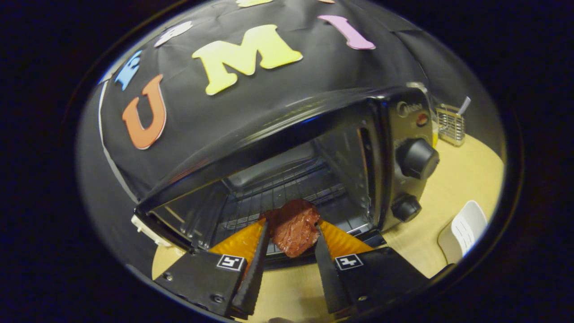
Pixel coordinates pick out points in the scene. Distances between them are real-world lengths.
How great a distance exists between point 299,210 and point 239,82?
46.6cm

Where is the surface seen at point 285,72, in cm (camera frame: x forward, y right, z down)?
(38.2, -0.6, -35.1)

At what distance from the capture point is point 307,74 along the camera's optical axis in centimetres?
38.9

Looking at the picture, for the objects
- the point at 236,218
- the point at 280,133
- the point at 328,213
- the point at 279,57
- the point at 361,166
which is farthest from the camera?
the point at 279,57

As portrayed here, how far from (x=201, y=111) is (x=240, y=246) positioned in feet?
1.567

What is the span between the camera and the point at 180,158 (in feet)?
1.421

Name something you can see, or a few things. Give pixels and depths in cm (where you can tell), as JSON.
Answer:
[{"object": "open electric oven", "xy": [314, 147]}, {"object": "reddish-brown meat chunk", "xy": [293, 226], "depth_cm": 14.3}]

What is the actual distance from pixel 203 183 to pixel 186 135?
45.4 cm

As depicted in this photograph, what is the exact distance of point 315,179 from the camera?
27.7 cm

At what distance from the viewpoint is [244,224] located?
0.238 meters

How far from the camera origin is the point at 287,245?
0.435ft

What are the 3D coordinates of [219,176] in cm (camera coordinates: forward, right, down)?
(9.0, -4.6, 0.8)

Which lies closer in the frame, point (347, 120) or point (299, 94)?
point (347, 120)

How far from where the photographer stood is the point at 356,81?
39.9 cm

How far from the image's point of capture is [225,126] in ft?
1.397

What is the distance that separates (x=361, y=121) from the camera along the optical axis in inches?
3.37

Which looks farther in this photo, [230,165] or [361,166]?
[361,166]

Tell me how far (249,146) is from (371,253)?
0.372 feet
